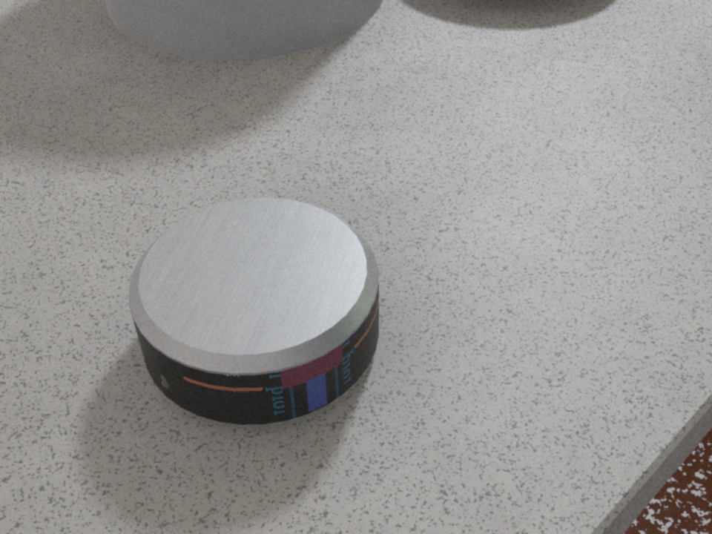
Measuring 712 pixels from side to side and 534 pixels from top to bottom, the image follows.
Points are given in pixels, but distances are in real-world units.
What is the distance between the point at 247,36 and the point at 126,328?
19.5 centimetres

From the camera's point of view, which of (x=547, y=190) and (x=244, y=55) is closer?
(x=547, y=190)

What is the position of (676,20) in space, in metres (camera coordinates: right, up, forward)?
(0.177, 0.136, 0.492)

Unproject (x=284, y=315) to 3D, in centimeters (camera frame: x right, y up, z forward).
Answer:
(-2.3, -1.6, 28.5)

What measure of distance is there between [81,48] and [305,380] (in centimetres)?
28.5

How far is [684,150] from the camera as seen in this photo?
0.40 meters

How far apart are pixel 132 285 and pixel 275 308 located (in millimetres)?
52

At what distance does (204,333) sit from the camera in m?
0.28

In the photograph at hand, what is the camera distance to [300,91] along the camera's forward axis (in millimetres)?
447

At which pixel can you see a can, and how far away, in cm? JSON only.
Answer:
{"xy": [256, 311], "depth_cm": 28.7}

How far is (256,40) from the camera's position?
46.3cm

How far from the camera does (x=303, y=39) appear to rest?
0.47m

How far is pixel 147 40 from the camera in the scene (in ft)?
1.57

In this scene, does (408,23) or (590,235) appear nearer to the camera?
(590,235)

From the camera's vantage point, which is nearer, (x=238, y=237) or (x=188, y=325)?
(x=188, y=325)

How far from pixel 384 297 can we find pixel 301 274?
2.00 inches

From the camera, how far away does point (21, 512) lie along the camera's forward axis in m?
0.28

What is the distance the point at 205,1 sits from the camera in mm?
447
